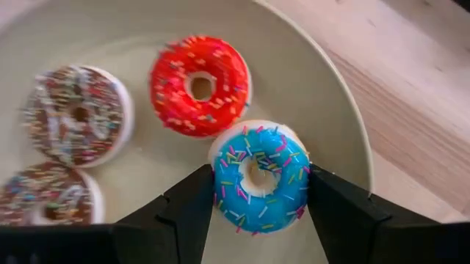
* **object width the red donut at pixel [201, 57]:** 4.5 centimetres
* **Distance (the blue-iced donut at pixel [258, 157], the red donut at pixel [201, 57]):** 5.1 centimetres
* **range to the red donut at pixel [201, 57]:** 10.6 centimetres
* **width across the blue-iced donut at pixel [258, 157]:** 3.6 centimetres
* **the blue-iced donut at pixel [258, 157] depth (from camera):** 9.2 centimetres
